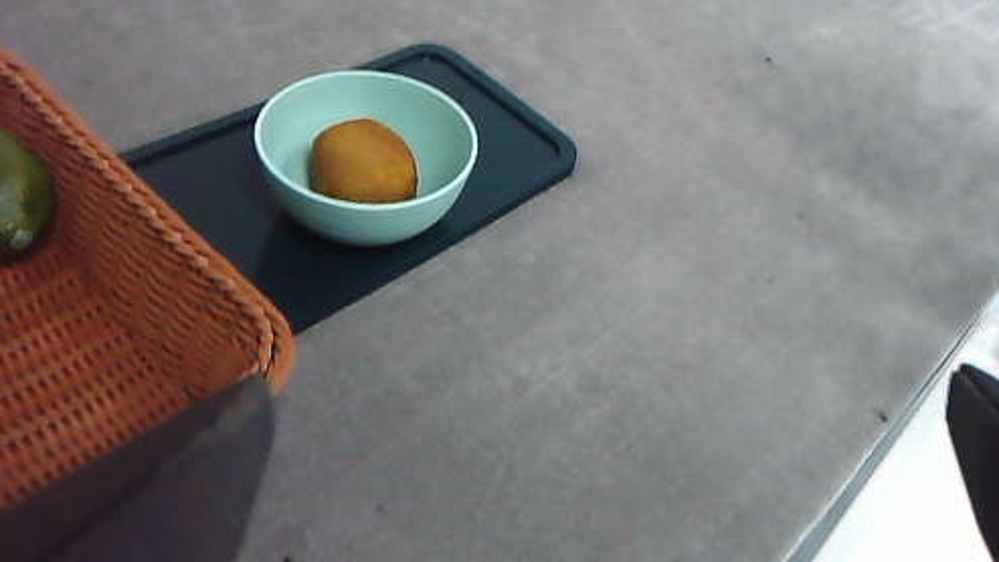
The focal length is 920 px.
Q1. Distance of the wicker basket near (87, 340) from the gripper fingertips in centimetres? Answer in a sentence.
A1. The straight-line distance between the gripper tips and the wicker basket is 40.6cm.

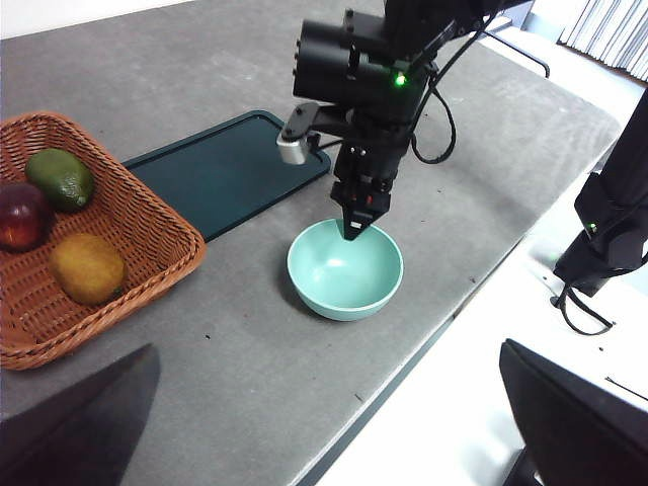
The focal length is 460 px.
Q2. Distance of the wicker basket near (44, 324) from the gripper fingertips in centimetres? Answer in a sentence.
A2. The straight-line distance between the gripper tips and the wicker basket is 40.4cm.

